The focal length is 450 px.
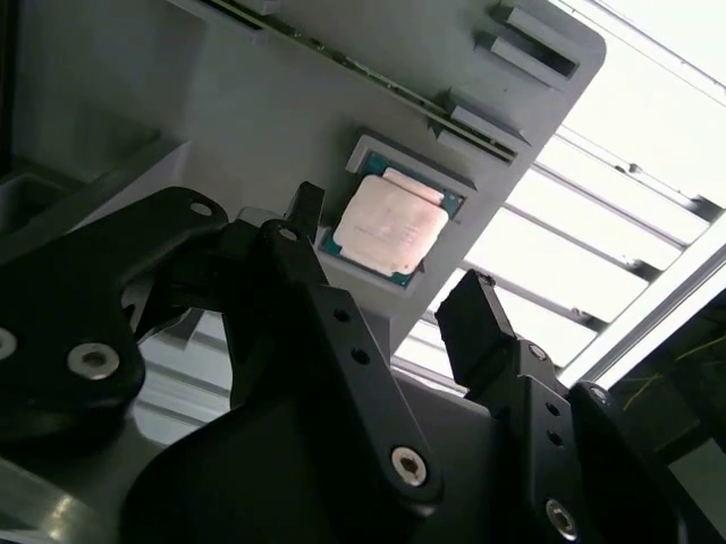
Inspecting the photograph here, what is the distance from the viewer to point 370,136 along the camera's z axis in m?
0.186

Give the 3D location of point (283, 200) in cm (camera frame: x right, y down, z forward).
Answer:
(-3.8, -3.3, 21.5)

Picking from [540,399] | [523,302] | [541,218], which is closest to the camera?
[540,399]

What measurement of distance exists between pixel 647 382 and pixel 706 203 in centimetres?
135.7

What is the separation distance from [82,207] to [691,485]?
1912mm

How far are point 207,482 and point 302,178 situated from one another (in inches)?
6.62

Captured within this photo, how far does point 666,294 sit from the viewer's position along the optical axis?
241 millimetres

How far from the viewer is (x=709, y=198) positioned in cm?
21.4

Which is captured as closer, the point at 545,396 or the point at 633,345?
the point at 545,396

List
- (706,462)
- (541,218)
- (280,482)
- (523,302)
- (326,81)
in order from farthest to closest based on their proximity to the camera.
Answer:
(706,462), (523,302), (541,218), (326,81), (280,482)

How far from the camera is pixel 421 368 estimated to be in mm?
279

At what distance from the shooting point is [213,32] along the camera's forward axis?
177 mm

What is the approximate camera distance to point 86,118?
197 mm

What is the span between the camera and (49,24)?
178 mm

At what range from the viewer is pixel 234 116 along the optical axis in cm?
19.5

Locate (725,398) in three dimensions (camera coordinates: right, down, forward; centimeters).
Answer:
(109.4, 38.7, 133.4)

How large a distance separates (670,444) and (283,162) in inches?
70.33

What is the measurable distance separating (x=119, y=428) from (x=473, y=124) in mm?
153

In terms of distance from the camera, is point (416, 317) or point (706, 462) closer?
point (416, 317)

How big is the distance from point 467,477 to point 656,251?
0.692 feet

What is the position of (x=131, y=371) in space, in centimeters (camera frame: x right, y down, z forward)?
(-3.2, 1.4, 6.1)

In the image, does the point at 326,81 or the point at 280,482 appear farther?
the point at 326,81

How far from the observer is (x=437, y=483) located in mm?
62
